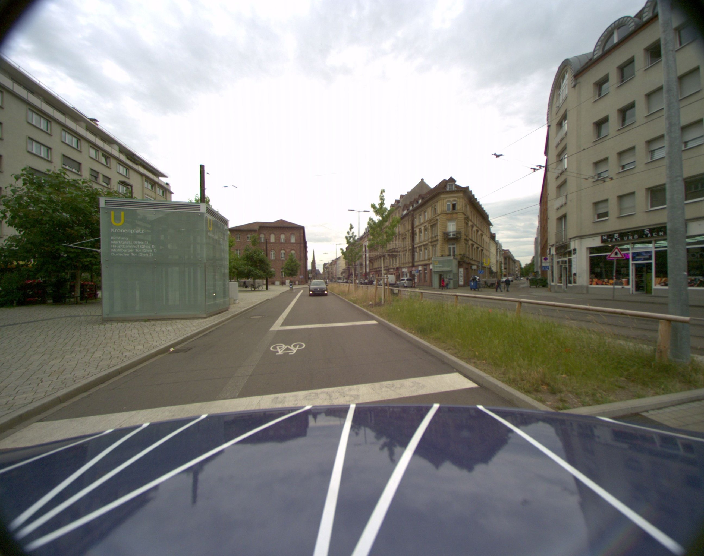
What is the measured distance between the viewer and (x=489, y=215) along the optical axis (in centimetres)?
6381

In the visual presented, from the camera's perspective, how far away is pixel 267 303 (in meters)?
17.4

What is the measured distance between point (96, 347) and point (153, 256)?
12.7 feet

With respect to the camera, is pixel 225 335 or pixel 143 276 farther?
pixel 143 276

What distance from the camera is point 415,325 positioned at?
6.84 m

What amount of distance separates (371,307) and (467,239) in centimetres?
3473

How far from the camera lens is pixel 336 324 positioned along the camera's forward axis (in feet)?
29.6

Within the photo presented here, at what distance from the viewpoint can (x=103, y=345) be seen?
20.9 ft

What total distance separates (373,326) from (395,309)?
1790mm

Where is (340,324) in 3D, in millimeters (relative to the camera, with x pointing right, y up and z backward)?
(-478, -1577, -8998)

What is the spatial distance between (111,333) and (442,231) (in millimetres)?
40151

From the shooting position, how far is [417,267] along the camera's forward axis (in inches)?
1944

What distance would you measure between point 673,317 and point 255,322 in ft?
34.7

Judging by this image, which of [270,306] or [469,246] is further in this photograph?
[469,246]

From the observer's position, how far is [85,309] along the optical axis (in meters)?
13.5

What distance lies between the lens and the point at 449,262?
3407 cm

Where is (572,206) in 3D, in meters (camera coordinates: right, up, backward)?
(17.77, 6.00, -20.02)

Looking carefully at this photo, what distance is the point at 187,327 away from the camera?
855cm

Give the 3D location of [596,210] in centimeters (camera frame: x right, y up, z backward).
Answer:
(1803, 521, -1833)

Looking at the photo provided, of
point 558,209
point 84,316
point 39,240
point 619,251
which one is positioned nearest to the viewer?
point 84,316

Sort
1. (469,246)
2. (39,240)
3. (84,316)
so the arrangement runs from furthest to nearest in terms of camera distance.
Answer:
(469,246) → (39,240) → (84,316)

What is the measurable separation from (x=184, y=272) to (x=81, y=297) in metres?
13.1

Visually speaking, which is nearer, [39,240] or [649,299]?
[39,240]
